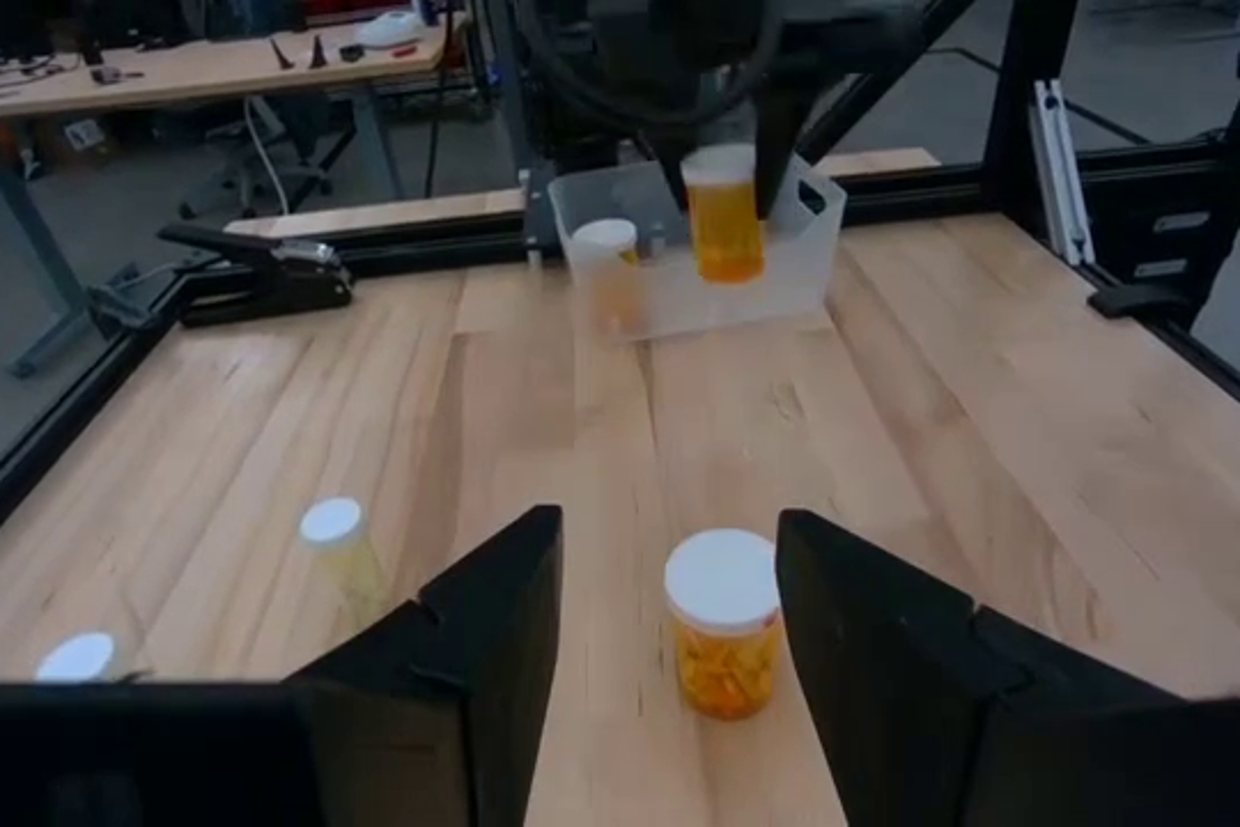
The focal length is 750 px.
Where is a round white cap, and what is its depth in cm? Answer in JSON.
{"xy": [83, 653], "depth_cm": 27.3}
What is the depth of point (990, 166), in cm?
63.9
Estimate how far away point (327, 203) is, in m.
3.237
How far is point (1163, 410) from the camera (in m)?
0.422
